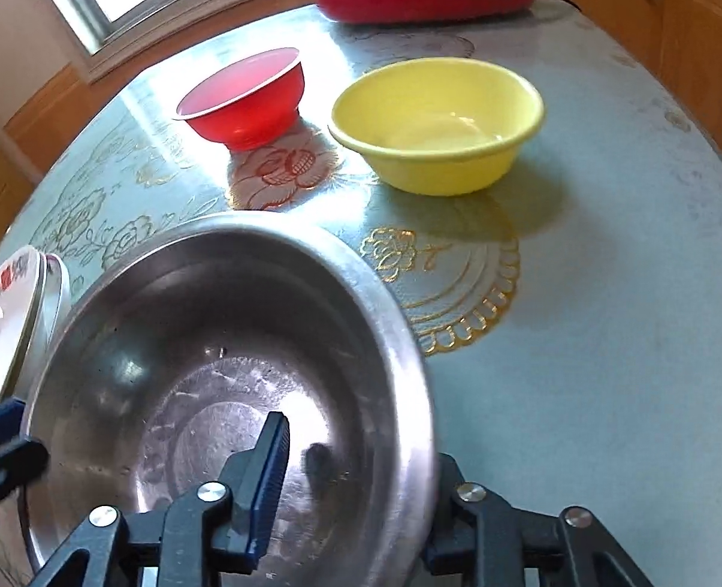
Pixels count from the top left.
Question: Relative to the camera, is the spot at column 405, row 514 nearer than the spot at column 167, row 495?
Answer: Yes

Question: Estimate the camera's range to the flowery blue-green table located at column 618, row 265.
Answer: 149 mm

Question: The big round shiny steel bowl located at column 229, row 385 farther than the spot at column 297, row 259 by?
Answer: 29 mm

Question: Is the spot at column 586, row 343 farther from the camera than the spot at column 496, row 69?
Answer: No

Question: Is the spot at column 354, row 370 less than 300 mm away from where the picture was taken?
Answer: Yes

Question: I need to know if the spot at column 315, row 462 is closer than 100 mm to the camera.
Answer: No

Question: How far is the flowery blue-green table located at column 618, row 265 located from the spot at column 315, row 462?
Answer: 166 mm

